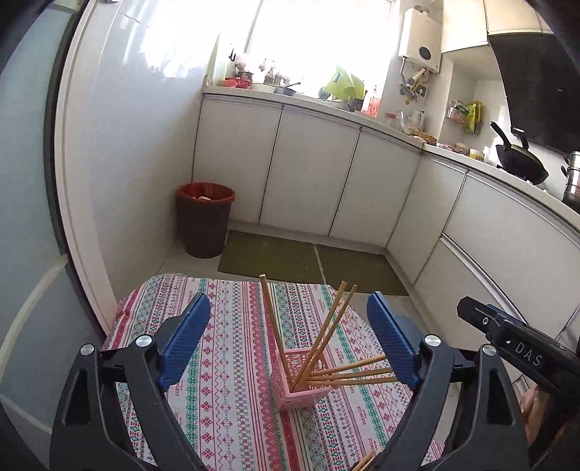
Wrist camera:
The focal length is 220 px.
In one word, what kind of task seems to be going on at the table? Tidying
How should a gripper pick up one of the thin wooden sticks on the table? Pinch a single stick gently near its middle and lift it slowly so that the others aren't disturbed.
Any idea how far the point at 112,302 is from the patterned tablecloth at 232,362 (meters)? 0.280 meters
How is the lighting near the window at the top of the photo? The window is overexposed, with bright daylight washing out whatever is outside.
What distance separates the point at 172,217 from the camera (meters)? 0.906 meters
